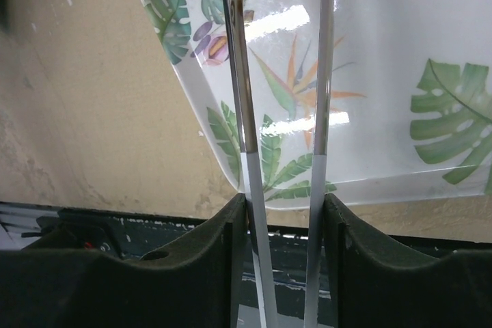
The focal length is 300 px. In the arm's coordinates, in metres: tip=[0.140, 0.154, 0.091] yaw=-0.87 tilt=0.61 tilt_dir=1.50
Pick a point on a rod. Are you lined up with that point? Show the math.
Rod: pixel (258, 232)
Where the gripper would land, going straight down: (335, 145)
Gap right in the image ≈ -0.002 m
Gap up in the image ≈ -0.004 m
Image right, in the arm's axes = (cos(yaw), sin(yaw)) = (cos(-0.87), sin(-0.87)) = (0.645, -0.764)
Image up, in the arm's axes = (-sin(yaw), cos(yaw)) = (0.764, 0.645)
Move = gap right × image right + gap up × image up = -0.002 × (0.645, -0.764) + (-0.004) × (0.764, 0.645) = (-0.004, -0.001) m
Goal = tip + move = (0.140, 0.154) + (-0.004, -0.001) = (0.136, 0.153) m
Distance to move = √((-0.004)² + (-0.001)²) = 0.004 m
Lined up (within 0.02 m)? 0.004 < 0.02, so yes
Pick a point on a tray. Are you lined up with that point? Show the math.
Tray: pixel (451, 119)
Where the gripper would land, going straight down: (335, 145)
Gap right in the image ≈ 0.068 m
Gap up in the image ≈ 0.030 m
Image right, in the arm's axes = (cos(yaw), sin(yaw)) = (cos(-0.87), sin(-0.87)) = (0.645, -0.764)
Image up, in the arm's axes = (-sin(yaw), cos(yaw)) = (0.764, 0.645)
Move = gap right × image right + gap up × image up = 0.068 × (0.645, -0.764) + 0.030 × (0.764, 0.645) = (0.067, -0.033) m
Goal = tip + move = (0.140, 0.154) + (0.067, -0.033) = (0.207, 0.121) m
Distance to move = √(0.067² + (-0.033)²) = 0.075 m
Lined up (within 0.02 m)? 0.075 ≥ 0.02, so no
